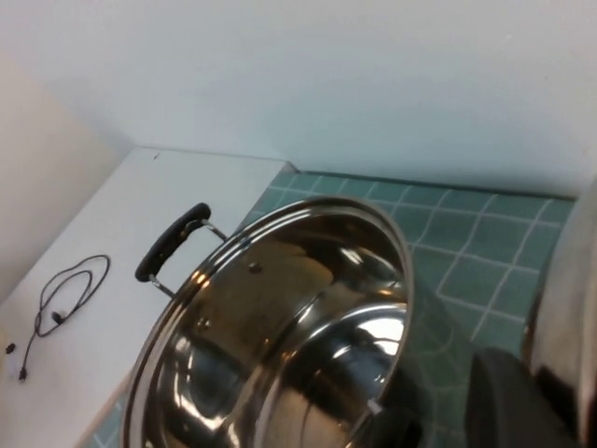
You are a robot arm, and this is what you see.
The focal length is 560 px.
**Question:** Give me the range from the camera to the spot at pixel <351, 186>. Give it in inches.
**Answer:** 25.5 inches.

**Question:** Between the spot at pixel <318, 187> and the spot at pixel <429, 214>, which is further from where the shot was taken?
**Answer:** The spot at pixel <318, 187>.

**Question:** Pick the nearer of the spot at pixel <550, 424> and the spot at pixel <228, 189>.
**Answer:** The spot at pixel <550, 424>.

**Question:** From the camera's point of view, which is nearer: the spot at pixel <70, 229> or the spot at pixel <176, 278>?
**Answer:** The spot at pixel <176, 278>.

